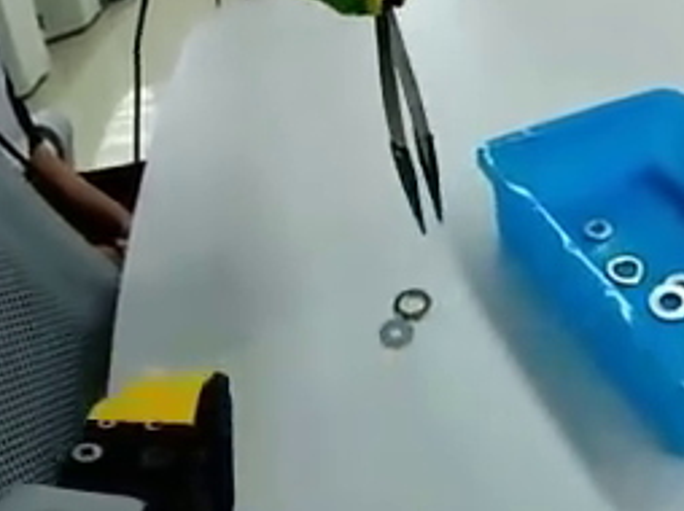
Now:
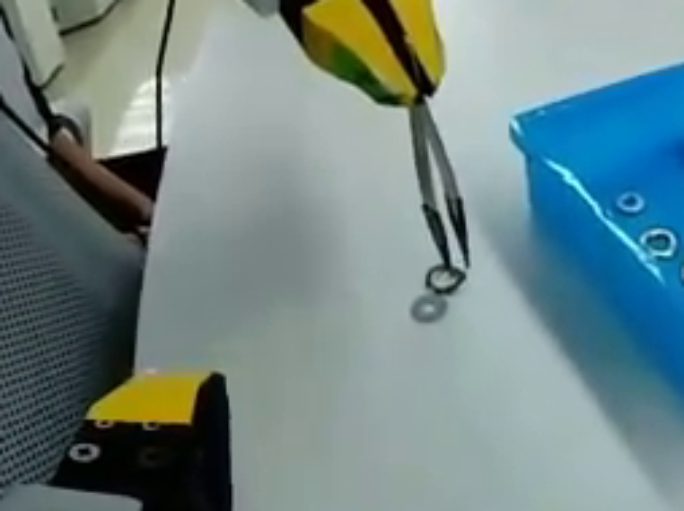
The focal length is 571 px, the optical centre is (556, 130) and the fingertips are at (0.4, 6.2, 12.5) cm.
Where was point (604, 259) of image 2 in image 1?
[570, 286]
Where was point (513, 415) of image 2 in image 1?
[477, 440]
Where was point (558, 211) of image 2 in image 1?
[525, 237]
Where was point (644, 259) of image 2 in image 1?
[610, 286]
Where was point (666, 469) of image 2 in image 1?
[630, 495]
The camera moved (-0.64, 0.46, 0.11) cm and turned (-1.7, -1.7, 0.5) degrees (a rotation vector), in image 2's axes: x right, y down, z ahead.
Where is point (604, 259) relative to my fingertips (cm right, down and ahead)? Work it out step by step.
Match in image 1: (570, 286)
Lens distortion: too large to triangulate
Depth ≈ 22.7 cm
Right of the camera ≈ 2.0 cm
Down from the camera ≈ 5.3 cm
From the fingertips = (right, down, depth) - fingertips = (2.0, 5.3, 22.7) - (0.4, 6.2, 12.5) = (1.6, -0.9, 10.2) cm
Would the fingertips close on that exact spot? no
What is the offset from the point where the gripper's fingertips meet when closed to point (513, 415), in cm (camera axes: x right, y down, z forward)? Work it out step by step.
Match in image 1: (477, 440)
Lens distortion: too large to triangulate
Depth ≈ 19.4 cm
Right of the camera ≈ -1.6 cm
Down from the camera ≈ 10.7 cm
From the fingertips = (right, down, depth) - fingertips = (-1.6, 10.7, 19.4) - (0.4, 6.2, 12.5) = (-2.0, 4.5, 6.9) cm
Would the fingertips close on that exact spot? no
